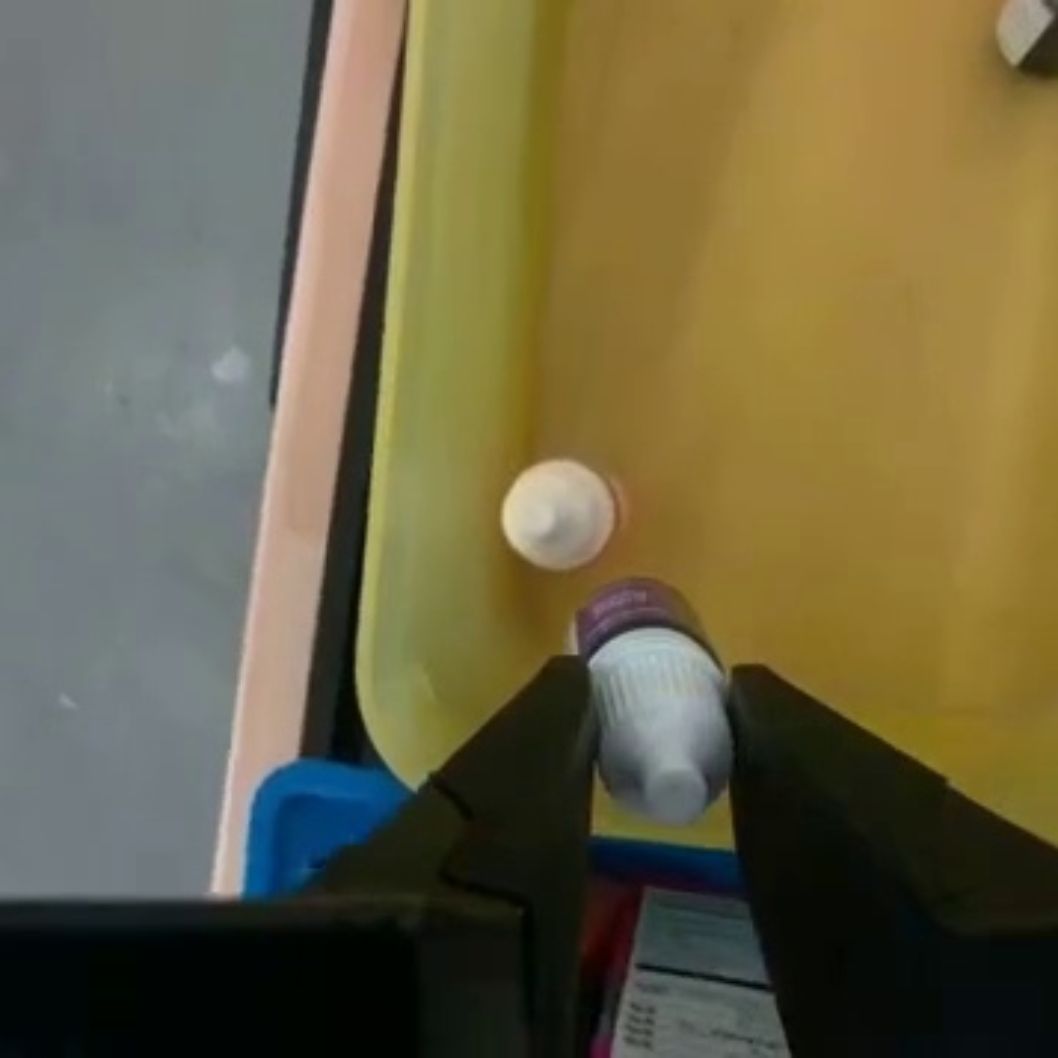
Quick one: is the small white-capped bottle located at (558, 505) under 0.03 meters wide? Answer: yes
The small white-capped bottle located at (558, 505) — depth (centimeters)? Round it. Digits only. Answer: 15
